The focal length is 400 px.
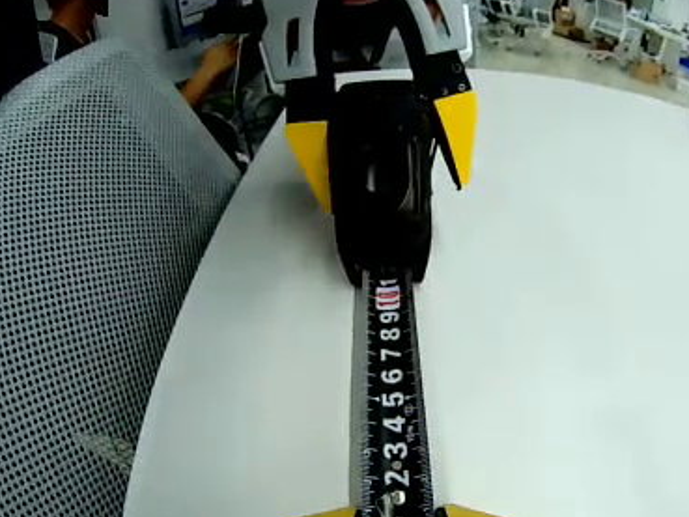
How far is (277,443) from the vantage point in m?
0.141

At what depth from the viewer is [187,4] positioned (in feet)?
6.472

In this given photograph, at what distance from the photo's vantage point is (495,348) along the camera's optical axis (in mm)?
160

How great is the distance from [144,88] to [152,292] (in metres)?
0.153

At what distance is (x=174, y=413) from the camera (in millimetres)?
156

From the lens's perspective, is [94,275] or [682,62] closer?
[94,275]

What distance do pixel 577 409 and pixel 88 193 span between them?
27.6 cm

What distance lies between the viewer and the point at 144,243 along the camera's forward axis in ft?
0.750

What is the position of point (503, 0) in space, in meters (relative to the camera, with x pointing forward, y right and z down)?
(3.170, 1.461, -2.702)

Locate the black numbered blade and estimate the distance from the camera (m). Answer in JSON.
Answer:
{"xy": [391, 402], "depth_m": 0.136}

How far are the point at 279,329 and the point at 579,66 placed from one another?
143.86 inches

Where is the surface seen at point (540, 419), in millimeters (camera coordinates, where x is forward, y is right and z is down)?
(133, 77, 63)

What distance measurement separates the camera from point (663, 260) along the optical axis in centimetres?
18.6

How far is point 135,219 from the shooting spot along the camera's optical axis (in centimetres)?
22.5

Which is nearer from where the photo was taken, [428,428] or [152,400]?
[428,428]

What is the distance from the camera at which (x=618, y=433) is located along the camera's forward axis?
0.394 feet

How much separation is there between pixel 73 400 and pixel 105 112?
0.178 metres

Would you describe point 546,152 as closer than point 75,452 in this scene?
No
